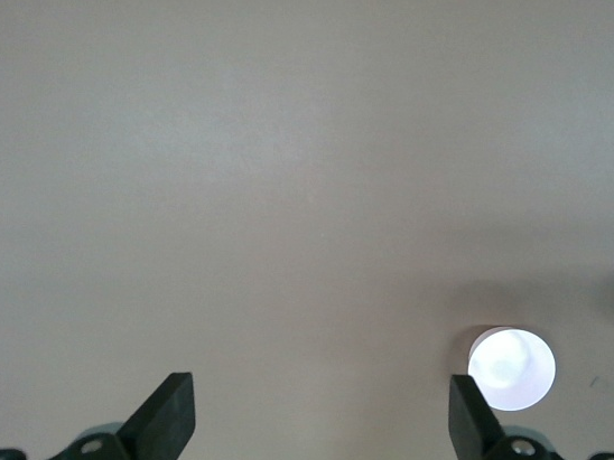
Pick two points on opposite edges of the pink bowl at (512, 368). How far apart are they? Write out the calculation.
Physical size ≈ 12.4 cm
Edge pixels: (488, 330), (537, 402)
Size in the image = √((537 - 488)² + (402 - 330)²) = 87 px
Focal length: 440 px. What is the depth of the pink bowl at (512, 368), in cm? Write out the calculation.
Distance from the camera = focal length × physical size / size in the image = 440 × 12.4 / 87 = 62.7 cm
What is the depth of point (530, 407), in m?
0.646
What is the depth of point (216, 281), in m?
0.638
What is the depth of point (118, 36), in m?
0.594
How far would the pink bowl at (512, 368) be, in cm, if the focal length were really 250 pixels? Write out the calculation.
Distance from the camera = focal length × physical size / size in the image = 250 × 12.4 / 87 = 35.6 cm
